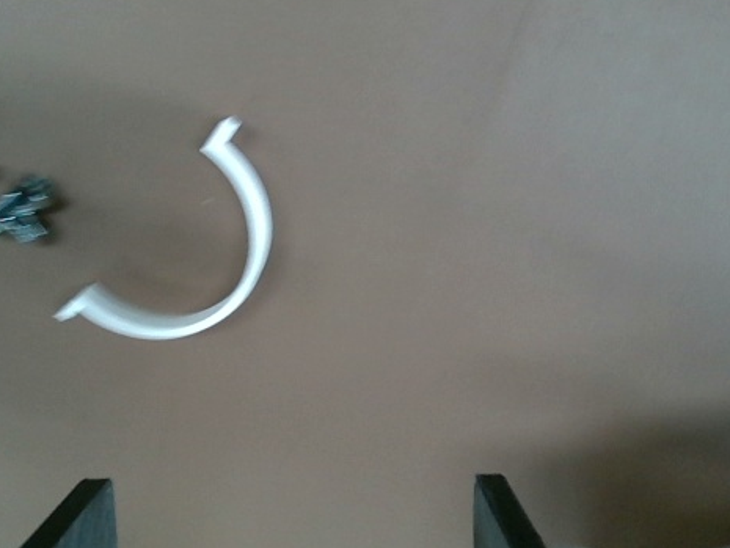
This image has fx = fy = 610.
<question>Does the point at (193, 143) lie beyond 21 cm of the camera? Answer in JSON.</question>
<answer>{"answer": true}</answer>
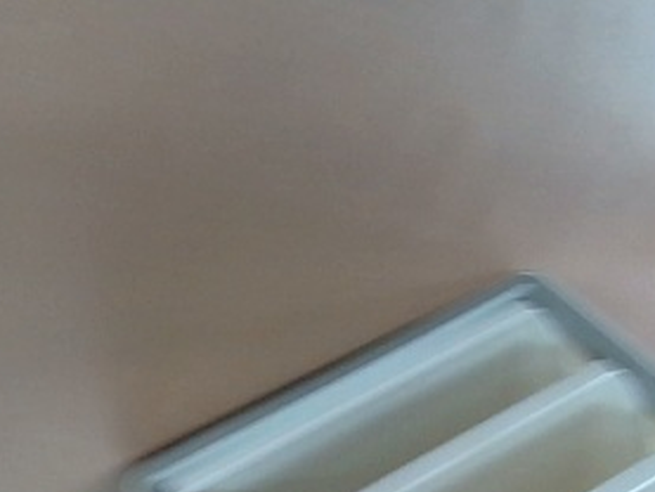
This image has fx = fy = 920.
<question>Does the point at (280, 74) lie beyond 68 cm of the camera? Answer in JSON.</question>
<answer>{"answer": false}</answer>
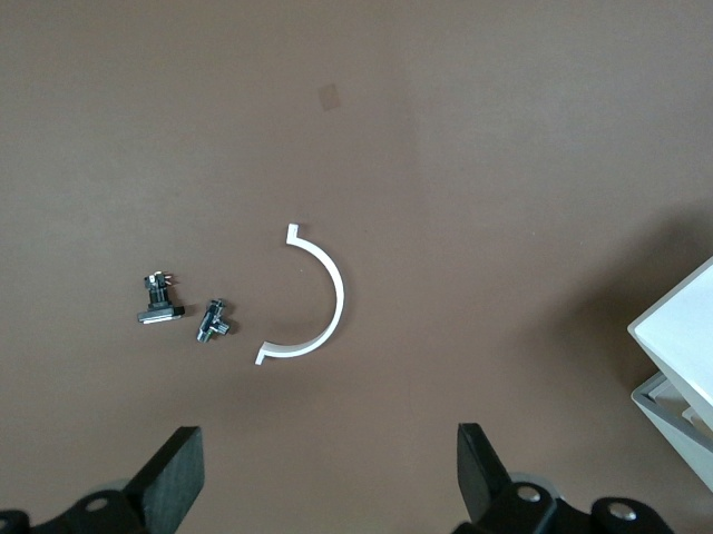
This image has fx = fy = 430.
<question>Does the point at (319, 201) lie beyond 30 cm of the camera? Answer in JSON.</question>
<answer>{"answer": true}</answer>
